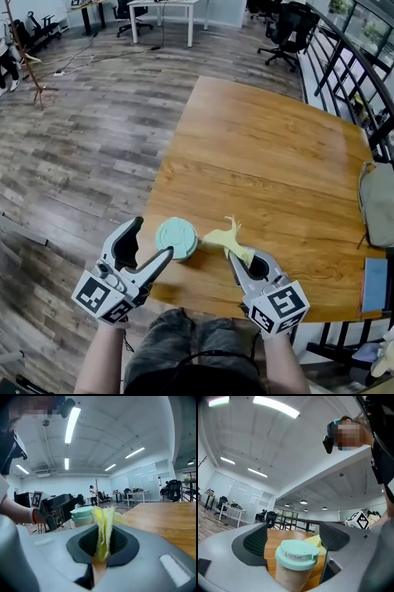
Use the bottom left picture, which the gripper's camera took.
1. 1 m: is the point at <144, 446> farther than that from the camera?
yes
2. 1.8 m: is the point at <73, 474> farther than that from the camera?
yes
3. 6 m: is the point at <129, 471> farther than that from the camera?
no
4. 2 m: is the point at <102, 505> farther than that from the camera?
yes
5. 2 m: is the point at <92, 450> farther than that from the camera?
yes
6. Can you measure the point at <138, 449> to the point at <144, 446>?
1.28 m
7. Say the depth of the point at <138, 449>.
2.04 m
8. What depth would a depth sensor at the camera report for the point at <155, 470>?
2.38 m
